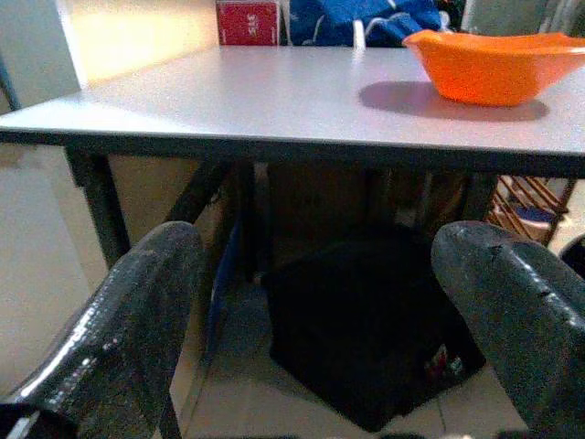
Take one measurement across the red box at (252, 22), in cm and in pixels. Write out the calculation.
Physical size ≈ 15.2 cm
Opposite edges: (218, 22), (279, 22)
Size in the image = 279 - 218 = 61 px
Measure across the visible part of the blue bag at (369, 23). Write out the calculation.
Physical size ≈ 36.7 cm
Opposite edges: (291, 23), (441, 23)
Size in the image = 441 - 291 = 150 px
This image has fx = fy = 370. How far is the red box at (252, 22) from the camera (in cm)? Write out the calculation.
Distance from the camera = focal length · physical size / size in the image = 370 · 15.2 / 61 = 92.2 cm
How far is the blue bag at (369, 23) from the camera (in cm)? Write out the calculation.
Distance from the camera = focal length · physical size / size in the image = 370 · 36.7 / 150 = 90.5 cm
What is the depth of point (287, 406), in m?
0.834
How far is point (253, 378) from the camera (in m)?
0.894
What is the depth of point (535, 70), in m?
0.326
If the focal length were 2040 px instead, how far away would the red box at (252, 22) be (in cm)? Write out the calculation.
Distance from the camera = focal length · physical size / size in the image = 2040 · 15.2 / 61 = 508.3 cm
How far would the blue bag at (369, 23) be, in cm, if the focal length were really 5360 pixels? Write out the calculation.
Distance from the camera = focal length · physical size / size in the image = 5360 · 36.7 / 150 = 1311.4 cm
